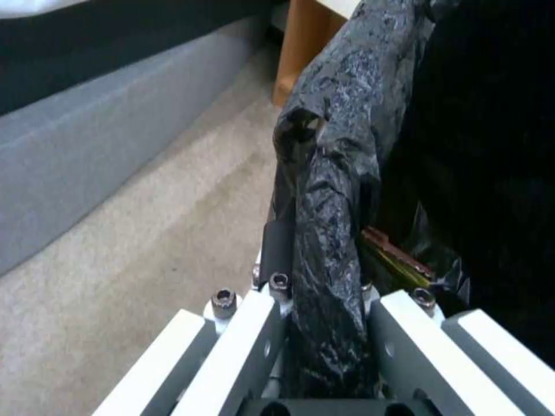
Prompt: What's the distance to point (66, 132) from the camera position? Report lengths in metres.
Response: Close to 0.459 metres.

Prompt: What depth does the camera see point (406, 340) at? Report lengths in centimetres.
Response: 7.3 centimetres.

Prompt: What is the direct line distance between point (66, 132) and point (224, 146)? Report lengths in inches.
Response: About 14.8 inches, straight-line.

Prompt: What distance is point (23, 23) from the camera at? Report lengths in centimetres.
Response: Estimated at 36.1 centimetres.

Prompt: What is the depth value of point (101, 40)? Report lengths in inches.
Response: The depth is 18.2 inches.

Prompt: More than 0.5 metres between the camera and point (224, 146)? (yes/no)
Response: yes

